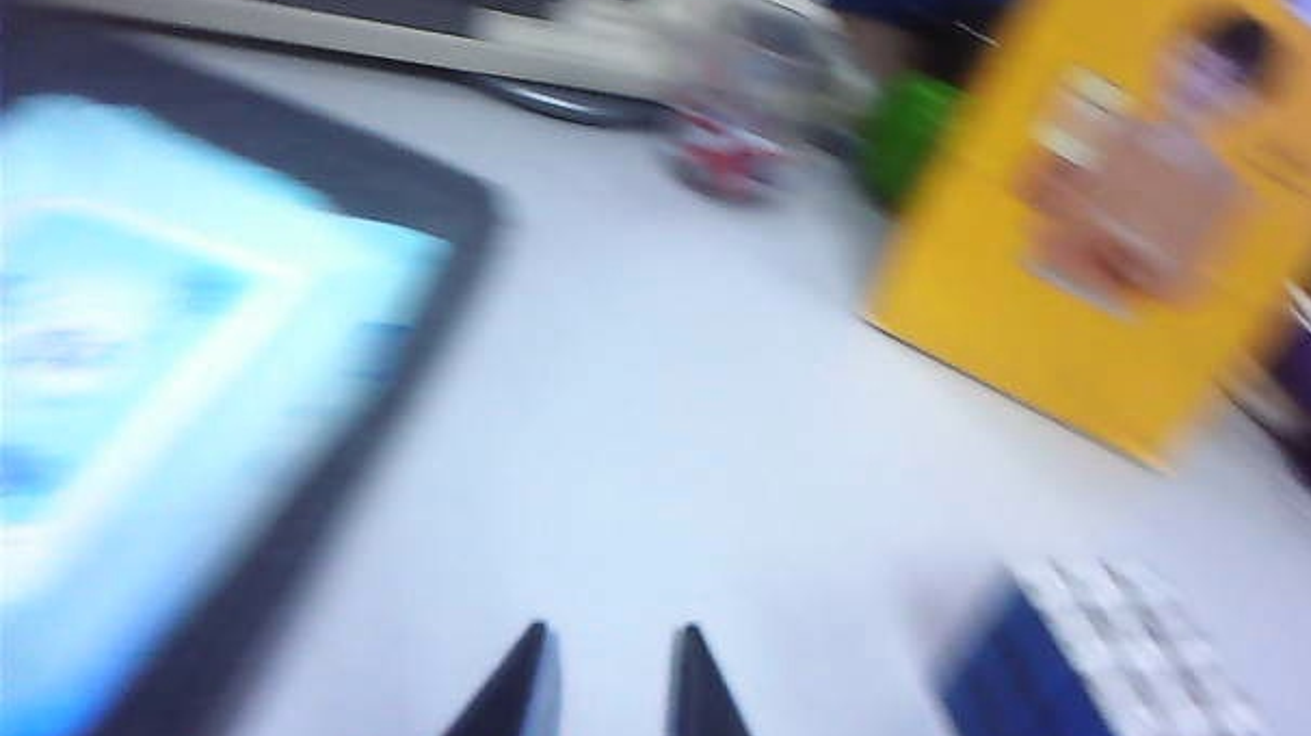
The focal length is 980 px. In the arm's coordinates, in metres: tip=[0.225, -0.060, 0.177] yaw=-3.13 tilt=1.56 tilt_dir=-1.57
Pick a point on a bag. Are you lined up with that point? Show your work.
Bag: at (1160, 111)
Spot straight below the gripper: below the picture
Gap right in the picture: about 0.200 m
Gap up in the picture: about 0.308 m
Picture right, in the arm's axes = (cos(yaw), sin(yaw)) = (cos(-3.13), sin(-3.13)) = (-1.000, -0.012)
Picture up, in the arm's axes = (-sin(yaw), cos(yaw)) = (0.012, -1.000)
Move = gap right * picture right + gap up * picture up = 0.200 * (-1.000, -0.012) + 0.308 * (0.012, -1.000) = (-0.196, -0.310) m
Target = tip + move = (0.225, -0.060) + (-0.196, -0.310) = (0.029, -0.370) m
Distance to move = sqrt((-0.196)^2 + (-0.310)^2) = 0.367 m
Lined up (within 0.02 m)? 0.367 >= 0.02, so no
